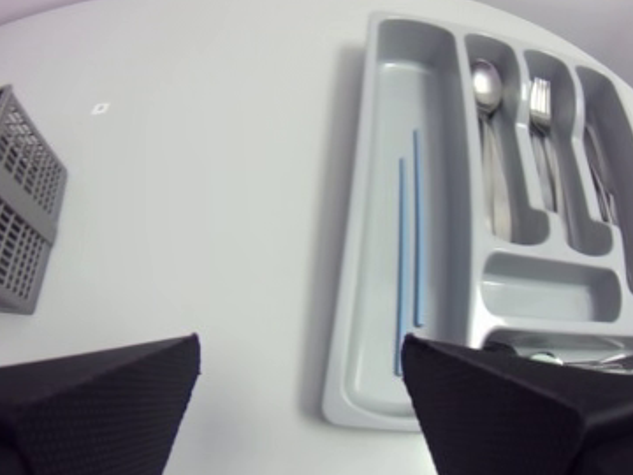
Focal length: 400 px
Along the optical axis, the spot at pixel (259,81) is offset behind the organizer located at (359,247) by 13 centimetres.
In this photo, of the spot at pixel (162,60) and the spot at pixel (605,150), the more distant one is the spot at pixel (162,60).
The difference in camera distance, the spot at pixel (600,120) minus the spot at pixel (452,252), is 7 centimetres.
The spot at pixel (16,306) sits 25 centimetres from the camera.
The distance between the lens and the spot at pixel (438,217) is 31 centimetres.
